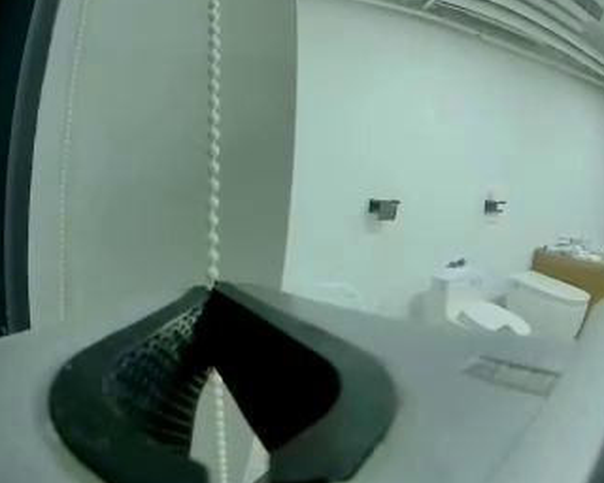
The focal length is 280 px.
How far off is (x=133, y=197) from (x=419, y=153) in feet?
6.946

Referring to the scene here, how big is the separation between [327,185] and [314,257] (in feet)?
1.499

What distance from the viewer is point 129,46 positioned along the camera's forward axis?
0.535ft

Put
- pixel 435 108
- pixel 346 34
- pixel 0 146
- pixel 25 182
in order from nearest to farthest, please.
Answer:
pixel 0 146 < pixel 25 182 < pixel 346 34 < pixel 435 108

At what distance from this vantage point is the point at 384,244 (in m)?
2.053

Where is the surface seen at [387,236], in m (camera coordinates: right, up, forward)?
(0.579, 0.020, 2.049)

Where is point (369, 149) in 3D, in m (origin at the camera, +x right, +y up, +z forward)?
(0.458, 0.573, 1.871)

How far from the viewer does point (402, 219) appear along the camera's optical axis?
205.6 centimetres

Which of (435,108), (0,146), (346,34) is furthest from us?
(435,108)

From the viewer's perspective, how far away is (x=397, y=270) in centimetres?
213.2

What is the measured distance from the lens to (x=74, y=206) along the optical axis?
0.184 metres

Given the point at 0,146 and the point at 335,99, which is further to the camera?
the point at 335,99

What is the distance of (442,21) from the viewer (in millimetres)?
1796

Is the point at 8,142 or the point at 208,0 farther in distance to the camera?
the point at 208,0

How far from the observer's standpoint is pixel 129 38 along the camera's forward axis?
16.1cm

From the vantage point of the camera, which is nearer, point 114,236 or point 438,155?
point 114,236

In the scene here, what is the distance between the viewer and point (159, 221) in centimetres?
21.0

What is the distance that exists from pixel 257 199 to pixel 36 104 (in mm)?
206

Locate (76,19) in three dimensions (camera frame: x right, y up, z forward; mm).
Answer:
(-183, 184, 138)

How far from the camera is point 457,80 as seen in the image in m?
1.991

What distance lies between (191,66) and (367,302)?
2081 millimetres

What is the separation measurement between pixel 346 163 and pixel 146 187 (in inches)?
68.91

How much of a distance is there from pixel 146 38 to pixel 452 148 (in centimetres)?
232.8
